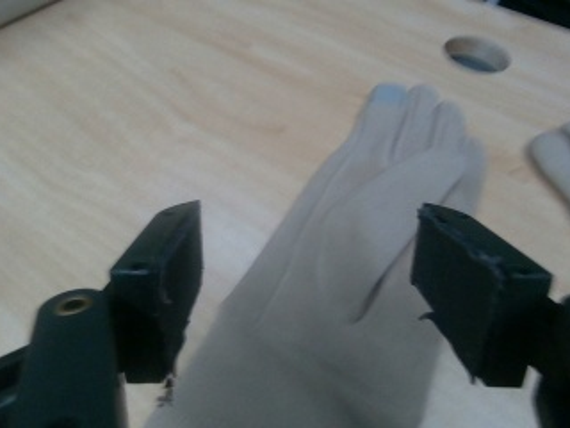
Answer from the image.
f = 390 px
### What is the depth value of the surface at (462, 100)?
269 mm, roughly.

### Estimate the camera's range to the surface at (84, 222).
Depth: 193 mm.

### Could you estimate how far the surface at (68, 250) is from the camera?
I'd say 183 mm.

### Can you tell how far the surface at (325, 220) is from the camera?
193 mm, roughly.

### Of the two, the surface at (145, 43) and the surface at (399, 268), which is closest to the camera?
the surface at (399, 268)

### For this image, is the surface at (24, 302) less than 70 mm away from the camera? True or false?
False

